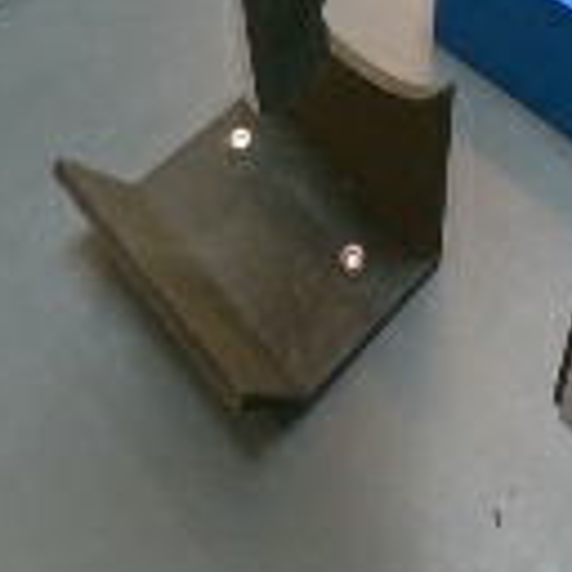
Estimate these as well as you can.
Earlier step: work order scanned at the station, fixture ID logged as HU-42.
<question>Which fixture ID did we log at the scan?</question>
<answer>HU-42</answer>
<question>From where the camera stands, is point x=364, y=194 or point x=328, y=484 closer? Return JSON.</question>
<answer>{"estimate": "point x=328, y=484"}</answer>
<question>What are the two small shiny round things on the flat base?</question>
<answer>Fastener heads, likely screws or rivets</answer>
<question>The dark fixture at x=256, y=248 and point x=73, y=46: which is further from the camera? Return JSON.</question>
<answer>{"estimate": "point x=73, y=46"}</answer>
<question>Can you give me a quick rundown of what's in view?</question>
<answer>A dark, angled bracket-like part with two shiny round fastener heads sits on a plain grey surface. Part of a blue object shows in the top right corner, and a small piece of something dark is cut off at the right edge.</answer>
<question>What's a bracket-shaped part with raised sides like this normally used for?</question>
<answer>It normally holds or supports another part in place.</answer>
